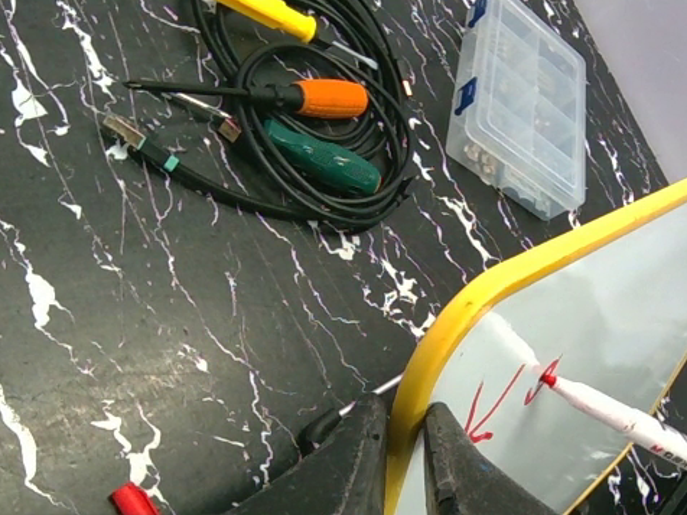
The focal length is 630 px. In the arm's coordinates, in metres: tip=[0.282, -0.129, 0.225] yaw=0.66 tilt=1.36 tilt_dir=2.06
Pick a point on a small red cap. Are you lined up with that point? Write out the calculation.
Small red cap: pixel (133, 501)
Going straight down, the gripper lands at: (403, 407)
Offset right in the image ≈ -0.005 m
Offset up in the image ≈ 0.003 m
Image right, in the arm's axes = (cos(yaw), sin(yaw)) = (cos(0.66), sin(0.66)) = (0.790, 0.613)
Image up, in the arm's axes = (-sin(yaw), cos(yaw)) = (-0.613, 0.790)
Move = offset right × image right + offset up × image up = -0.005 × (0.790, 0.613) + 0.003 × (-0.613, 0.790) = (-0.006, -0.001) m
Goal = tip + move = (0.282, -0.129) + (-0.006, -0.001) = (0.276, -0.130) m
Length of the move = √((-0.006)² + (-0.001)²) = 0.006 m
Lined up (within 0.02 m)? 0.006 < 0.02, so yes
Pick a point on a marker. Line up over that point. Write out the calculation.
Marker: pixel (641, 427)
Going straight down, the gripper lands at: (403, 407)
Offset right in the image ≈ 0.092 m
Offset up in the image ≈ 0.009 m, ignoring height (the point only appears below the landing spot because of the viewpoint)
Image right, in the arm's axes = (cos(yaw), sin(yaw)) = (cos(0.66), sin(0.66)) = (0.790, 0.613)
Image up, in the arm's axes = (-sin(yaw), cos(yaw)) = (-0.613, 0.790)
Move = offset right × image right + offset up × image up = 0.092 × (0.790, 0.613) + 0.009 × (-0.613, 0.790) = (0.067, 0.064) m
Goal = tip + move = (0.282, -0.129) + (0.067, 0.064) = (0.349, -0.065) m
Length of the move = √(0.067² + 0.064²) = 0.093 m
Lined up before moving (within 0.02 m)? 0.093 ≥ 0.02, so no
